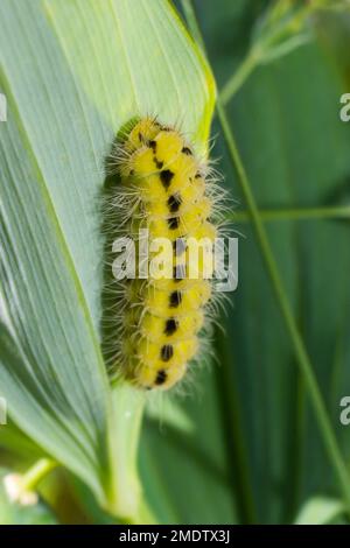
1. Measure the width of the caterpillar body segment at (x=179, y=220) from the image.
0.3in, roughly.
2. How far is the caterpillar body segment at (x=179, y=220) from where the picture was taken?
Roughly 3.2in.
